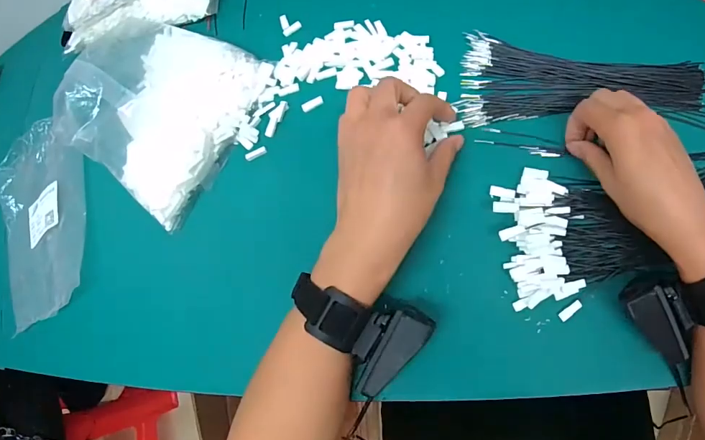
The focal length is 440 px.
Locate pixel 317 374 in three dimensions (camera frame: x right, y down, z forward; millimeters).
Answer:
(-26, 105, 293)

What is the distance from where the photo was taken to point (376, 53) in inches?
15.30

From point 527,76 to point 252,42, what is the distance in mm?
276

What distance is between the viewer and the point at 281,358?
0.987 ft

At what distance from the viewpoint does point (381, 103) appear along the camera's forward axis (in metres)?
0.310

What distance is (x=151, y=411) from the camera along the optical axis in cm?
107.5

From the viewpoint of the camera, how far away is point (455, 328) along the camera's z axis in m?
0.326

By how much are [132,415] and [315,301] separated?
102.8cm

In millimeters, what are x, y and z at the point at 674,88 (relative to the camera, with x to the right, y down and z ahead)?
(275, -132, 305)

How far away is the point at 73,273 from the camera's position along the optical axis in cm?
42.3

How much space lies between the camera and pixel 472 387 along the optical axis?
1.062ft

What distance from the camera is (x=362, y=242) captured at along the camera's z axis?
0.293 m

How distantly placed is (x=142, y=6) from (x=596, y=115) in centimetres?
49.7

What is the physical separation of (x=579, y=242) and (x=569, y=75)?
147mm

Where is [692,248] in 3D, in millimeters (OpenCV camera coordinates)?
(211, 10, 218)

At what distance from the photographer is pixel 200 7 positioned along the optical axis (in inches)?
17.65
